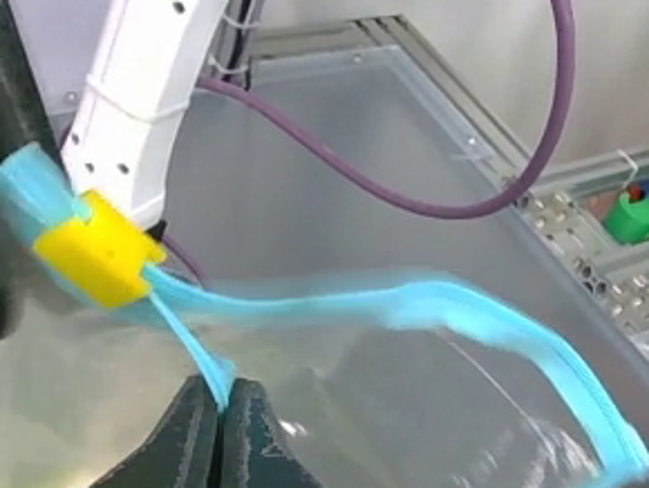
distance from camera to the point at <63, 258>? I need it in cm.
12.9 centimeters
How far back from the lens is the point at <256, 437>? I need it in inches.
4.3 inches
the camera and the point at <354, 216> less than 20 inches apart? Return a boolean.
false
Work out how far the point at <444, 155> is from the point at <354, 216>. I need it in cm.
16.1 centimeters
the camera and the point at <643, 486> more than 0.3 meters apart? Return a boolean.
true
